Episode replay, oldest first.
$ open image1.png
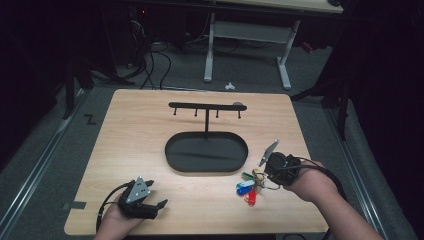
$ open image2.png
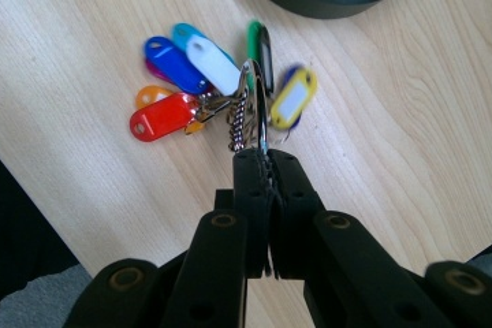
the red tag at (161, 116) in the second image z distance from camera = 8 in
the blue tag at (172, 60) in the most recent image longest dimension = 2 in
